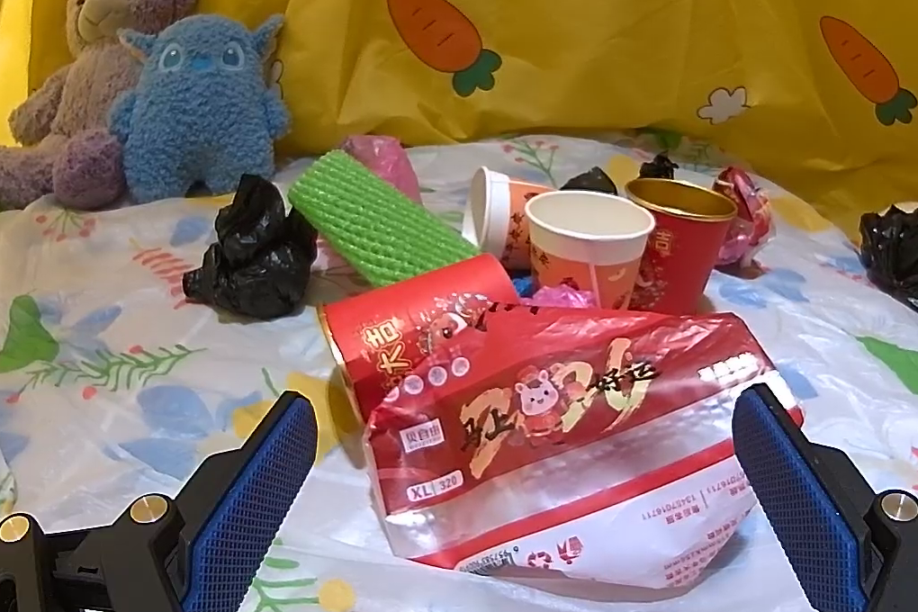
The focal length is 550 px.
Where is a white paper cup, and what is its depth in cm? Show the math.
Pixel: (589, 238)
Opposite edges: (528, 226), (639, 261)
Apparent span = √((639 - 528)² + (261 - 226)²) = 116 px
Real span ≈ 6.2 cm
Distance = focal length · real span / apparent span = 550 · 6.2 / 116 = 29.4 cm
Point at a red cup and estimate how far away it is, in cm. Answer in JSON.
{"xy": [379, 335], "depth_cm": 21.0}
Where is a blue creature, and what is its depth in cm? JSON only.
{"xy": [199, 120], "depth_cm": 45.9}
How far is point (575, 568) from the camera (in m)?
0.15
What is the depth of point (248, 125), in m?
0.50
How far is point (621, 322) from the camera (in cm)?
20.3
